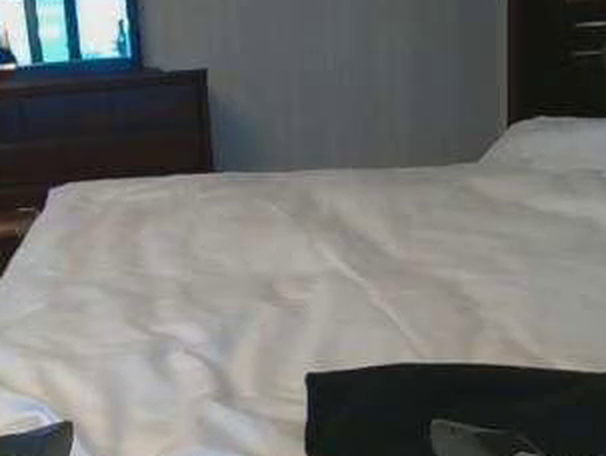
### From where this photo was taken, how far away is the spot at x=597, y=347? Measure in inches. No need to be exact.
27 inches.

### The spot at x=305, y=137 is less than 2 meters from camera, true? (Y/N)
N.

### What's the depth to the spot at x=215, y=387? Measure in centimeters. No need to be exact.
58 centimeters.

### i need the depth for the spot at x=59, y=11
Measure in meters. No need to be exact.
3.44 meters.

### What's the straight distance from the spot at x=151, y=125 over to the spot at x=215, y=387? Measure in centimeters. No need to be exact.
271 centimeters.

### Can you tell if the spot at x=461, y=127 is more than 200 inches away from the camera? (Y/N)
N.

